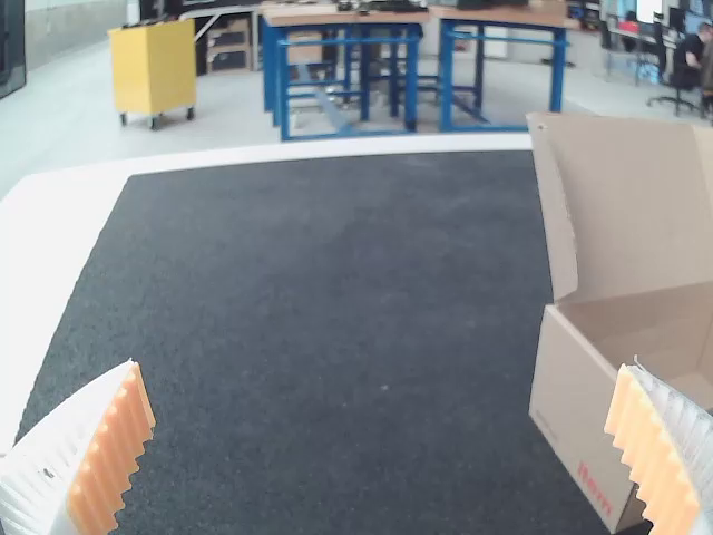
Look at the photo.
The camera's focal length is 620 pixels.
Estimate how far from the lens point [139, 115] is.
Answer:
Approximately 4.29 m.
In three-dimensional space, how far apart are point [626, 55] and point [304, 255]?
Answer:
Approximately 6.14 m.
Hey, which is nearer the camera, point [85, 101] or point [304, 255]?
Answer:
Point [304, 255].
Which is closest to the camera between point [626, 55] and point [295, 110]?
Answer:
Point [295, 110].
